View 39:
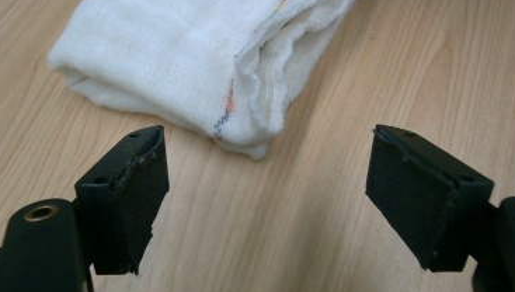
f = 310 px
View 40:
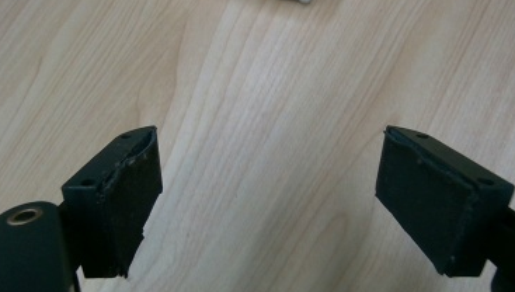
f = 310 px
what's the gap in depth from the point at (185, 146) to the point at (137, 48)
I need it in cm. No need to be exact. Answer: approximately 3 cm
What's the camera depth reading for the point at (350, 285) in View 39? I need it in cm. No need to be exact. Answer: approximately 13 cm
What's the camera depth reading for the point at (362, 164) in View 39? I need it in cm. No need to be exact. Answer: approximately 15 cm
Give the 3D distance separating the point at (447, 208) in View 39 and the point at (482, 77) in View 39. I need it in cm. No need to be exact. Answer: approximately 12 cm
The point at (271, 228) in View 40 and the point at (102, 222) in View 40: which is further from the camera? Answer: the point at (271, 228) in View 40
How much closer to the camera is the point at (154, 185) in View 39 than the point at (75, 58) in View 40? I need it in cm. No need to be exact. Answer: 11 cm
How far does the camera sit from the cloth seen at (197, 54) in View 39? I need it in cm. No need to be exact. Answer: approximately 15 cm
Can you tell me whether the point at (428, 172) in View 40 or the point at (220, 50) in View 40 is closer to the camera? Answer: the point at (428, 172) in View 40
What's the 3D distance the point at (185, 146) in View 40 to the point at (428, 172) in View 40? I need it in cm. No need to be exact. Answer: approximately 12 cm
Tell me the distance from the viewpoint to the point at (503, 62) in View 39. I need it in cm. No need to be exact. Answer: approximately 16 cm
